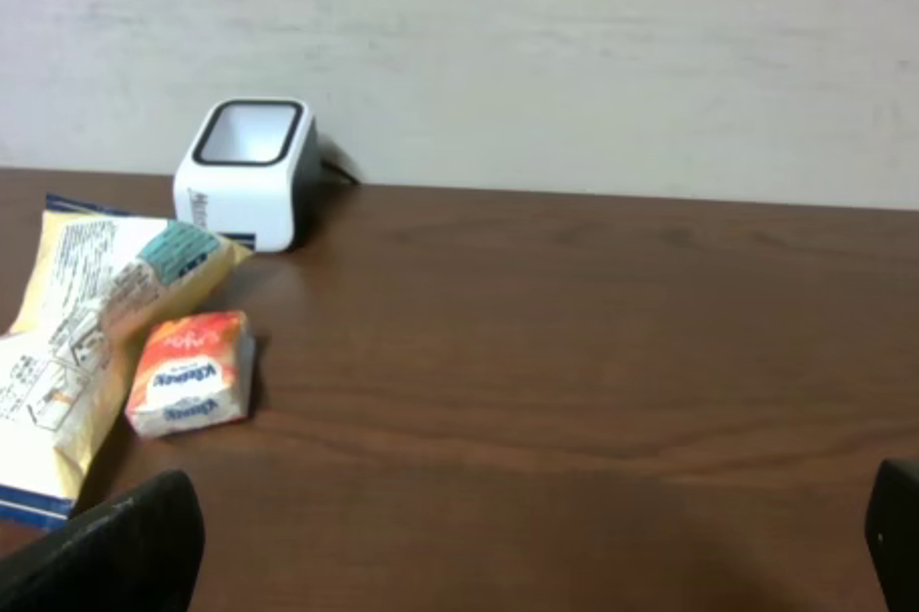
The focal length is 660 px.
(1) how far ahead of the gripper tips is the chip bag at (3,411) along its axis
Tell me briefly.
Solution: Roughly 160 mm ahead of the tips.
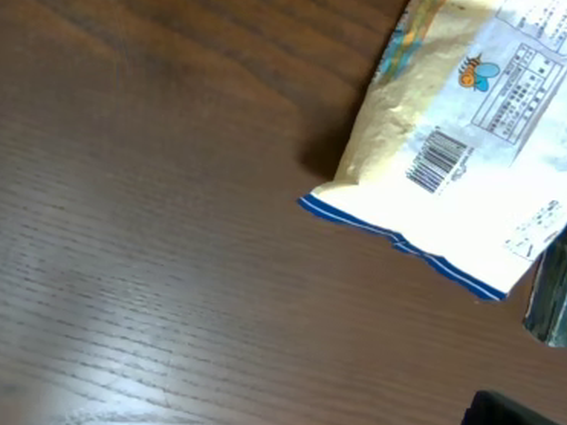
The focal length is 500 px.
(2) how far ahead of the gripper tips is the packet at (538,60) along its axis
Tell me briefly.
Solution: Roughly 147 mm ahead of the tips.
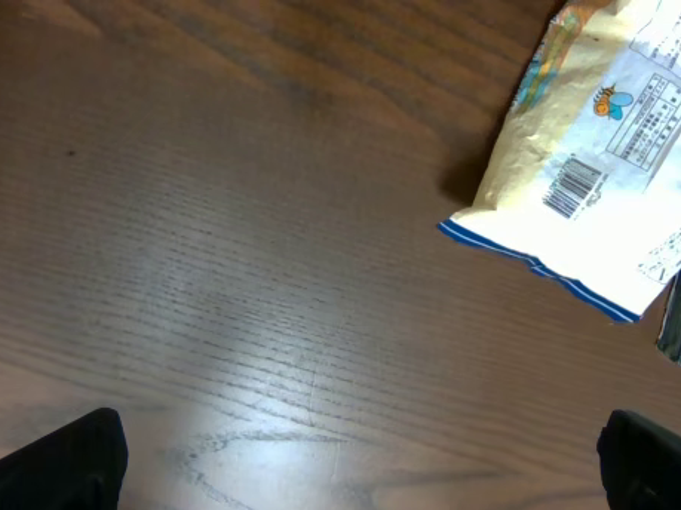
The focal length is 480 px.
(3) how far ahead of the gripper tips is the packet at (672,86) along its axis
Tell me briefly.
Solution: Roughly 148 mm ahead of the tips.
